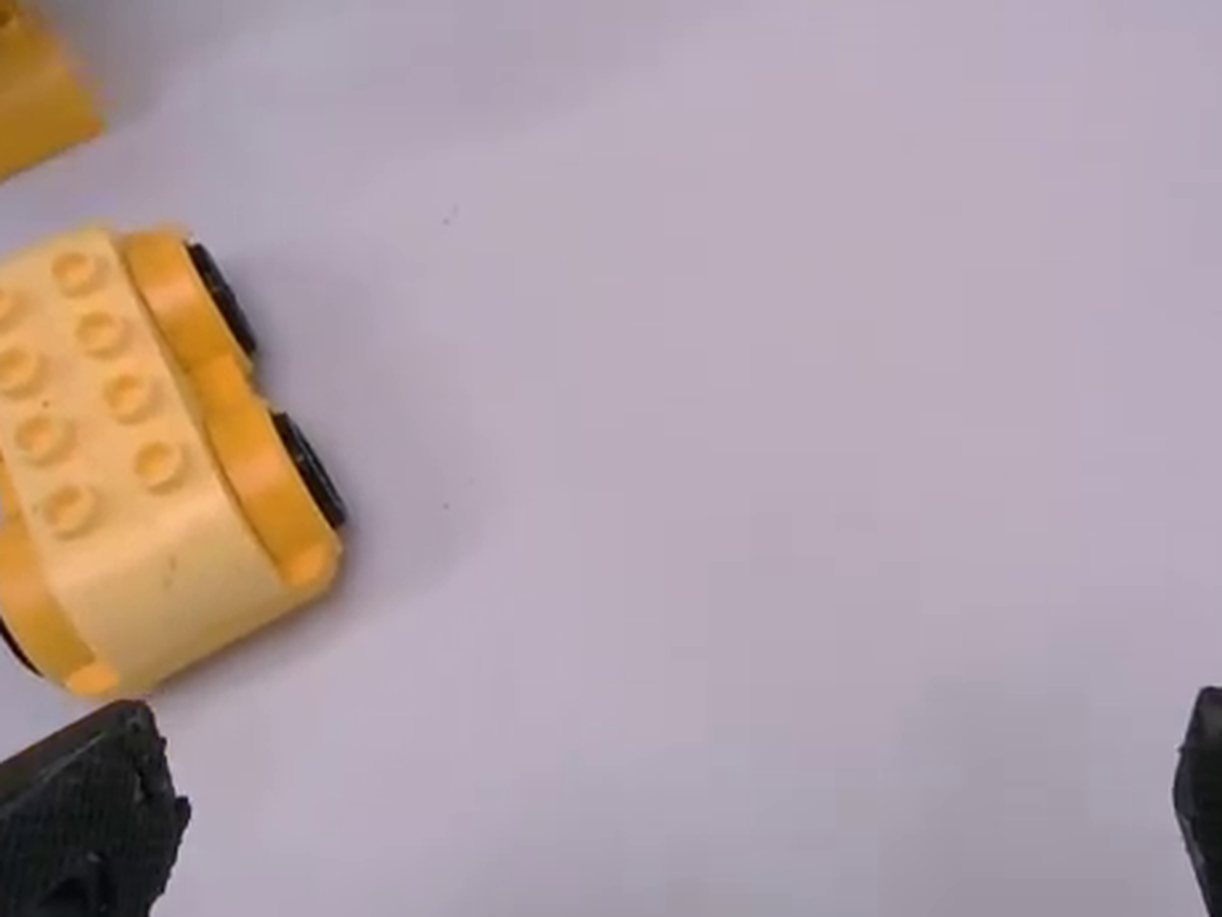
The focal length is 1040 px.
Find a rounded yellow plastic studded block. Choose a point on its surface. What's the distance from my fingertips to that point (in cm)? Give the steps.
Where the fingertips would meet: at (676, 756), depth ~ 9.5 cm
Rounded yellow plastic studded block: at (173, 515), depth ~ 17.9 cm
Forward = object depth - fingertip depth = 17.9 - 9.5 = 8.4 cm
Right of the fingertips ~ -8.6 cm
Down from the fingertips ~ -1.1 cm
Straight-line distance = sqrt(forward**2 + right**2 + down**2) = sqrt(8.4**2 + (-8.6)**2 + (-1.1)**2) = 12.1 cm
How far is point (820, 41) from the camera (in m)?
0.29
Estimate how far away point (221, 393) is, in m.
0.21
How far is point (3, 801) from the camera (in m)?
0.07
